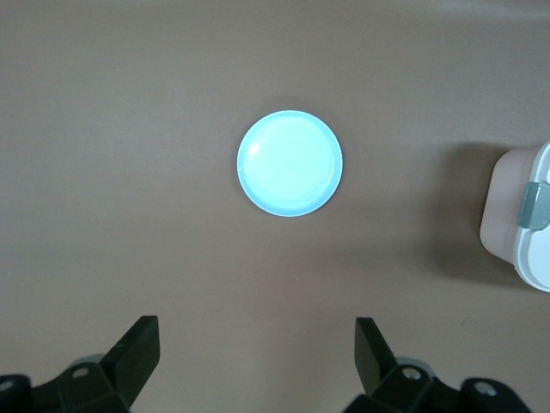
(1) Estimate the distance between the camera and pixel (56, 249). [centimeters] Return JSON.
Solution: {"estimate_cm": 62.8}
(2) How far would I have to move to get from pixel (187, 40) to pixel (515, 327) in a straight line (centimeters)? Return JSON.
Solution: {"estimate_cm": 81.6}
(3) please estimate depth for pixel (88, 130)
[centimeters] Return JSON.
Solution: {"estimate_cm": 59.9}
(4) How far back from the lens is pixel (319, 169) (centimeters)? Return JSON.
Solution: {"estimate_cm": 59.8}
(5) how far between pixel (88, 130) and pixel (319, 169)
[centimeters] Return JSON.
Solution: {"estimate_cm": 42.2}
(6) Tell me the distance from the viewpoint to pixel (47, 228). [centimeters] Return JSON.
Solution: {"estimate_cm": 62.3}
(7) Quick one: depth of pixel (403, 322) (centimeters)? Return JSON.
Solution: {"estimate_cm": 64.4}
